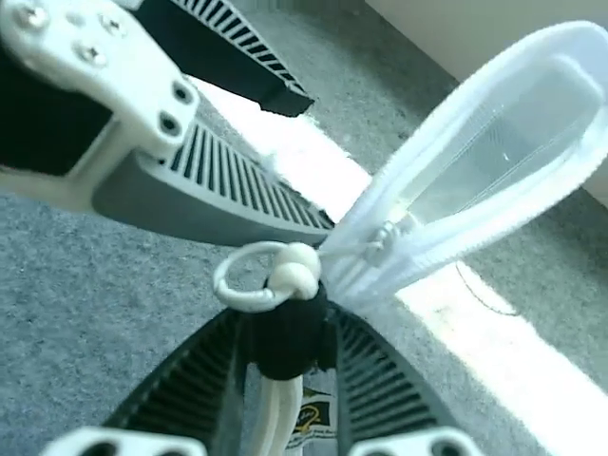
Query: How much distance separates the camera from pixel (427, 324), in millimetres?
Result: 321 millimetres
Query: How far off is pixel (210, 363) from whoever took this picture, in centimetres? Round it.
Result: 10 centimetres
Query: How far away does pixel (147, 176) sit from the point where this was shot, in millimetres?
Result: 85 millimetres
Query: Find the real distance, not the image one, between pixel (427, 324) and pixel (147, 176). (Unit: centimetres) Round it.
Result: 28 centimetres
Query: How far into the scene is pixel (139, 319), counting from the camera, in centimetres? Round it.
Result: 26 centimetres
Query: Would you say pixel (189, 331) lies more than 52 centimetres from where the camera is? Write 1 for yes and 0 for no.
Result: 0
